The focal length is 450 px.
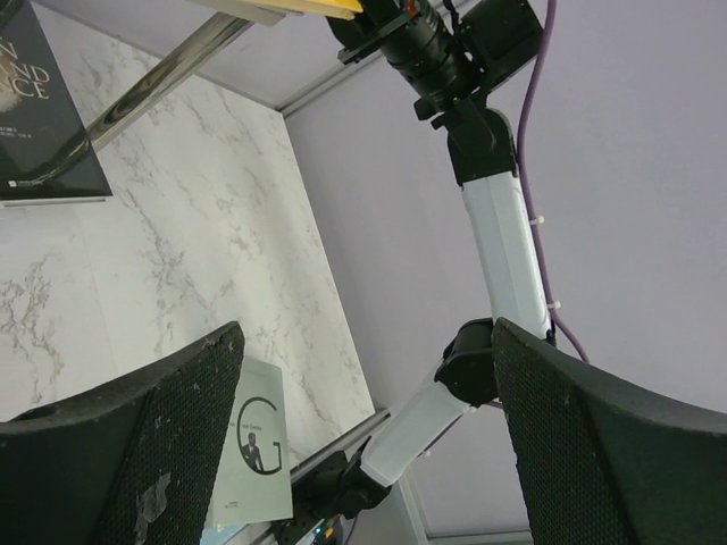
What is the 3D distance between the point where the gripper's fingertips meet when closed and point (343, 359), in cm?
77.1

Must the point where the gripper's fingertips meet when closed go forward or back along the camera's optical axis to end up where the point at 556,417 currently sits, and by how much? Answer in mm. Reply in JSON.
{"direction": "back", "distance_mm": 52}

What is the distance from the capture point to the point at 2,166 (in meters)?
0.35

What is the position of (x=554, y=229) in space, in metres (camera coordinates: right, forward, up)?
(0.336, 0.807, 0.081)

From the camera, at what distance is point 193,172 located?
28.28 inches

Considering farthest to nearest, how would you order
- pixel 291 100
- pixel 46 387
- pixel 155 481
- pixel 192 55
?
pixel 291 100 → pixel 46 387 → pixel 192 55 → pixel 155 481

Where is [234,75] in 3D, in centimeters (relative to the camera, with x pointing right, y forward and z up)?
(-26.6, 86.7, 39.0)

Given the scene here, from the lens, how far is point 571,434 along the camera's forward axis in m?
0.09

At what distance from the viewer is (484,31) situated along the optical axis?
1.266 ft

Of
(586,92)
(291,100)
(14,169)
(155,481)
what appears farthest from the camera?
(291,100)

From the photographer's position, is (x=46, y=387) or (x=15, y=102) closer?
(x=15, y=102)

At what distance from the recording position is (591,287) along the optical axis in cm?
78.4

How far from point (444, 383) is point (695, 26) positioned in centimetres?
69.7

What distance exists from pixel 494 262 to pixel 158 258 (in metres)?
0.44

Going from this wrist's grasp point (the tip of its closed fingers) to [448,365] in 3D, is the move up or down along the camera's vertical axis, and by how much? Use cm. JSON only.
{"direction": "down", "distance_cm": 8.3}

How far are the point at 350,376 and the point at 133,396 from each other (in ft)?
2.74

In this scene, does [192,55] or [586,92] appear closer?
[192,55]

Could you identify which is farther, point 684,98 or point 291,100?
point 291,100

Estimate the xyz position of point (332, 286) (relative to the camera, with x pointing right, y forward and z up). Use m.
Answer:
(-0.081, 0.957, -0.026)

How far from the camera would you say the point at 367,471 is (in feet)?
1.99

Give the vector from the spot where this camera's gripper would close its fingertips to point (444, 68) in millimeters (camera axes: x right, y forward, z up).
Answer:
(69, 249, 204)

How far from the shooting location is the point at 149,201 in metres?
0.62

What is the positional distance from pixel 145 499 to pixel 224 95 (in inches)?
35.23

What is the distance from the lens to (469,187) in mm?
441

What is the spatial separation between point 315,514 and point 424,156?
68.1 cm

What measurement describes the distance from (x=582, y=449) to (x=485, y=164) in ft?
1.24

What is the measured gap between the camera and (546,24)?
38.4 centimetres
